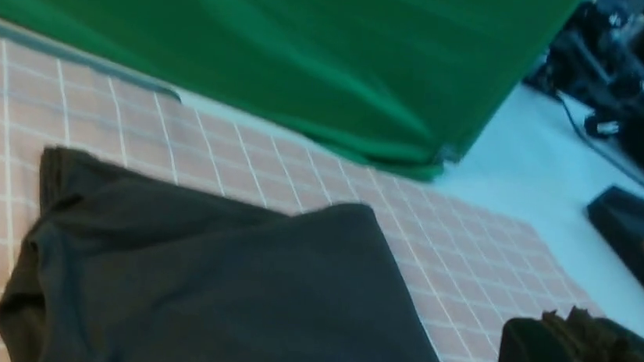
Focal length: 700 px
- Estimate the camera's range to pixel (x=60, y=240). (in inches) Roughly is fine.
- 17 in
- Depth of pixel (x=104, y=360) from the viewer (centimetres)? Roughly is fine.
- 39 cm
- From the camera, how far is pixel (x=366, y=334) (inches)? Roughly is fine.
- 22 in
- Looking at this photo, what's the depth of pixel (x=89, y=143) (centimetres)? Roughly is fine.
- 58 cm
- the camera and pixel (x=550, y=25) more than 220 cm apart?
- No
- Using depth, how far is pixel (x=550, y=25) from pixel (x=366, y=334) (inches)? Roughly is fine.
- 22 in
